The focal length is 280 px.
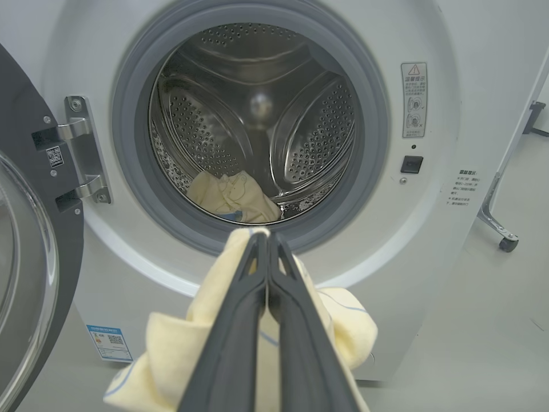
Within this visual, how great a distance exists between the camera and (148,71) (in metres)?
0.291

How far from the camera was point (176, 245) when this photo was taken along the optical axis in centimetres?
41.3

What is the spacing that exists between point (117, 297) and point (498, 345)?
2.776ft

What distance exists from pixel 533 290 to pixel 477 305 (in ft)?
0.781

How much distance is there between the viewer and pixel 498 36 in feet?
0.836

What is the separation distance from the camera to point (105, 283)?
1.409ft

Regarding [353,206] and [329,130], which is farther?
[329,130]

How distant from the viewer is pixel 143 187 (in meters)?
0.364

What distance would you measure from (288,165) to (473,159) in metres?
0.439

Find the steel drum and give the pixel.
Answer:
[255, 125]

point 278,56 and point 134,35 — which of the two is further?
point 278,56

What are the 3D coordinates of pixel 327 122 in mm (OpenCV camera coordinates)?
(129, -200, 666)

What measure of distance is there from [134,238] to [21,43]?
264 millimetres

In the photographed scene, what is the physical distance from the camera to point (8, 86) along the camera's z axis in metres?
0.224

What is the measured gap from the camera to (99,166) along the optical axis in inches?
13.54

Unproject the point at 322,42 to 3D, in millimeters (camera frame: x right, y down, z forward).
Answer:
(49, -165, 274)

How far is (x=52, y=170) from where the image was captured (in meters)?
0.281

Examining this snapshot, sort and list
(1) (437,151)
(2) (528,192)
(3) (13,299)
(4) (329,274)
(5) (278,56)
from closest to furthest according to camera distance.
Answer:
(3) (13,299), (1) (437,151), (4) (329,274), (5) (278,56), (2) (528,192)
